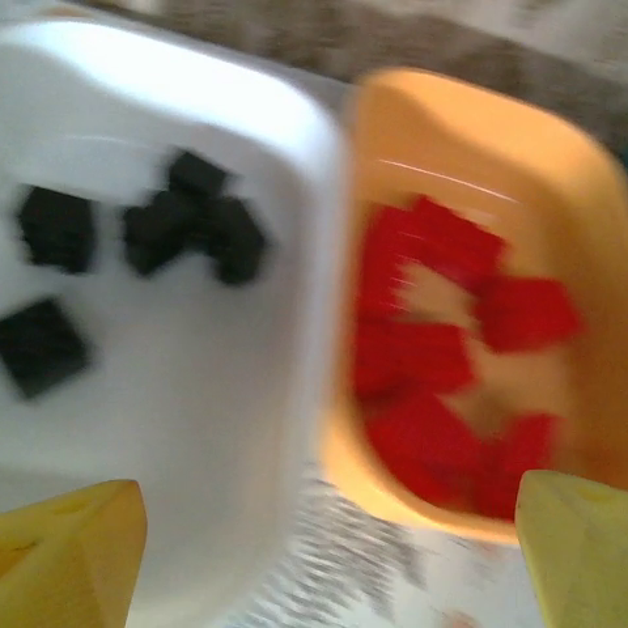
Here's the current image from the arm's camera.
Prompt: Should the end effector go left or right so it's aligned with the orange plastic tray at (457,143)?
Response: right

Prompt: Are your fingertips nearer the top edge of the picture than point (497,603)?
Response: yes

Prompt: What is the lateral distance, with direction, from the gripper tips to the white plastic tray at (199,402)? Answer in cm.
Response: left by 5.6 centimeters

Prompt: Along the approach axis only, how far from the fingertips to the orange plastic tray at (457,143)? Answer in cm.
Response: approx. 26.3 centimeters

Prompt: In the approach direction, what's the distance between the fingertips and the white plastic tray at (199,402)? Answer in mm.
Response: approx. 116 millimeters

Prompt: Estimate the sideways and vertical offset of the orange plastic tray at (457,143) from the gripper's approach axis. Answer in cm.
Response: right by 8.2 centimeters, then up by 3.0 centimeters

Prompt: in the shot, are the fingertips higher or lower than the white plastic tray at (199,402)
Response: lower

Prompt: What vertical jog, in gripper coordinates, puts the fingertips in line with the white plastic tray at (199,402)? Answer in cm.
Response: down by 6.1 centimeters

